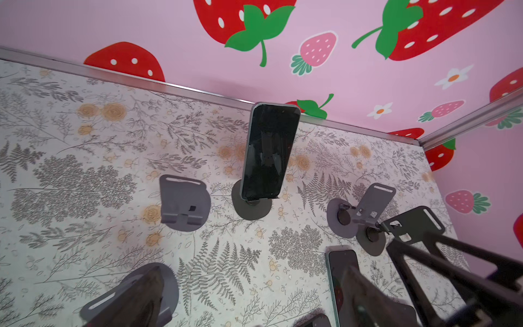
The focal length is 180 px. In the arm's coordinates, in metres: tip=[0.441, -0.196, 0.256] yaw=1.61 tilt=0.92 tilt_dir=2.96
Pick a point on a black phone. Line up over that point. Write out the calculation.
Black phone: pixel (274, 119)
Going straight down, the gripper lands at: (211, 266)
Error right in the image: about 0.054 m
Error up in the image: about 0.167 m
Image right, in the arm's axes = (cos(yaw), sin(yaw)) = (cos(1.61), sin(1.61)) = (-0.039, 0.999)
Image up, in the arm's axes = (-sin(yaw), cos(yaw)) = (-0.999, -0.039)
Move = error right * image right + error up * image up = 0.054 * (-0.039, 0.999) + 0.167 * (-0.999, -0.039) = (-0.169, 0.047) m
New position = tip + move = (0.441, -0.196) + (-0.169, 0.047) = (0.272, -0.149) m
Distance to move = sqrt((-0.169)^2 + 0.047^2) = 0.175 m
Lined up to begin with (within 0.02 m)? 0.175 >= 0.02, so no
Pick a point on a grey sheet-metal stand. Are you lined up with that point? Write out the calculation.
Grey sheet-metal stand: pixel (404, 226)
Going straight down, the gripper lands at: (211, 266)
Error right in the image: about 0.359 m
Error up in the image: about 0.063 m
Image right, in the arm's axes = (cos(yaw), sin(yaw)) = (cos(1.61), sin(1.61)) = (-0.039, 0.999)
Image up, in the arm's axes = (-sin(yaw), cos(yaw)) = (-0.999, -0.039)
Move = error right * image right + error up * image up = 0.359 * (-0.039, 0.999) + 0.063 * (-0.999, -0.039) = (-0.077, 0.356) m
New position = tip + move = (0.441, -0.196) + (-0.077, 0.356) = (0.364, 0.160) m
Distance to move = sqrt((-0.077)^2 + 0.356^2) = 0.364 m
Lined up (within 0.02 m)? 0.364 >= 0.02, so no
